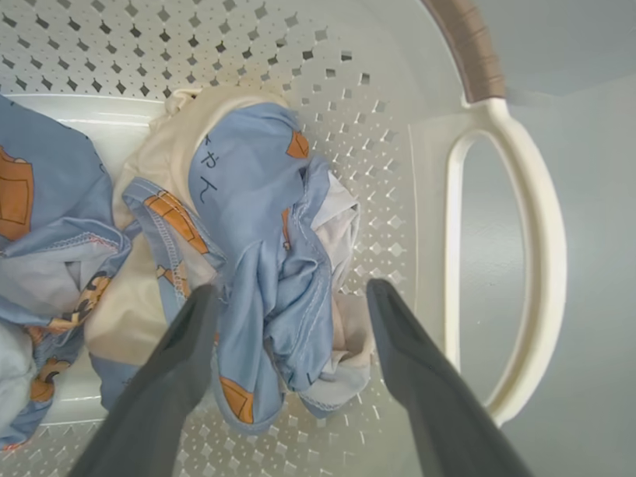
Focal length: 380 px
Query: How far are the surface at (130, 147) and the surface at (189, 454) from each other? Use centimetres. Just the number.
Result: 15.8
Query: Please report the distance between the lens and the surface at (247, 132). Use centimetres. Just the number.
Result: 17.2
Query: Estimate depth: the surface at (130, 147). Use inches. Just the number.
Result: 7.8
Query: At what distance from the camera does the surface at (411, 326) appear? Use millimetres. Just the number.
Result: 87
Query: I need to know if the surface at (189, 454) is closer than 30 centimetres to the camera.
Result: yes
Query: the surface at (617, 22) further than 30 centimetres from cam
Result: no
